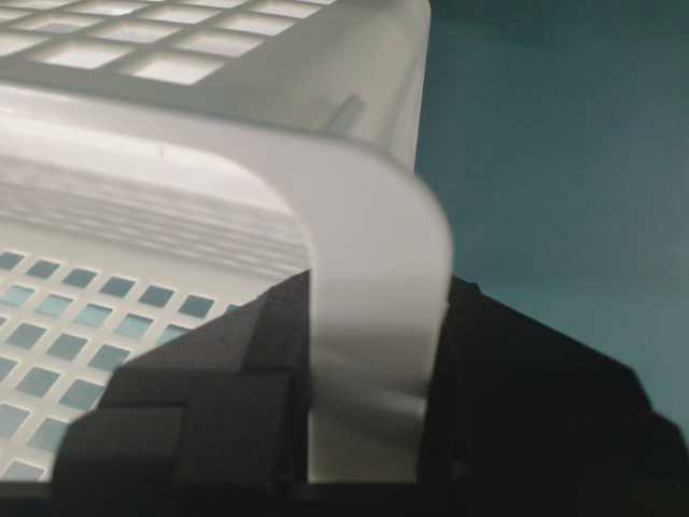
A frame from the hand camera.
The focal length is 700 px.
Which sits further from the lens, the surface at (x=649, y=73) or the surface at (x=145, y=164)? -> The surface at (x=145, y=164).
So how far away from us is the surface at (x=612, y=237) in this picture (centimeters)? -> Approx. 21.8 centimeters.
Find the distance between the surface at (x=263, y=274) and the camera. Measure in centimeters. -> Approx. 24.9 centimeters.
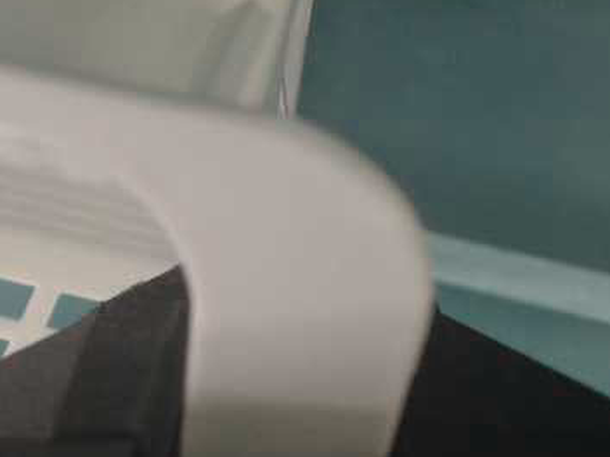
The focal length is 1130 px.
Which sits further from the lens, the surface at (x=151, y=255) or the surface at (x=28, y=373)? -> The surface at (x=151, y=255).
So how far away from us is the surface at (x=581, y=116) in this picture (centimeters)? -> Approx. 21.4 centimeters.
Find the distance between the surface at (x=510, y=369) and the camera. Measure in centimeters. -> Approx. 11.0 centimeters.
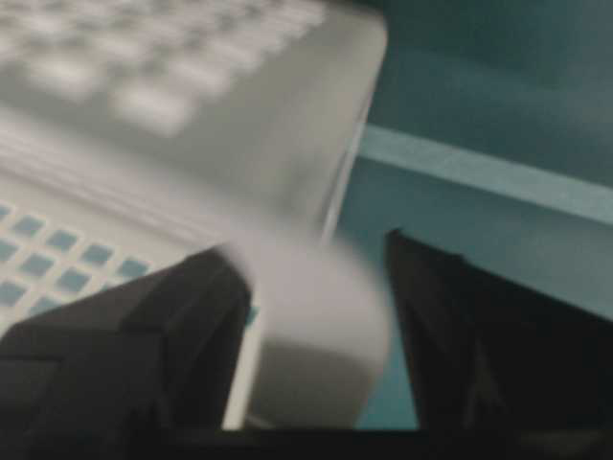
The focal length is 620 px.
Which sits further from the lens, the surface at (x=399, y=392) or the surface at (x=548, y=83)? -> The surface at (x=399, y=392).
So how far away from us is the surface at (x=397, y=144) in this picture (centimeters)? -> Approx. 19.8 centimeters.
Find the distance between the surface at (x=529, y=228) and the camera. Measure in centimeters. -> Approx. 20.2 centimeters.
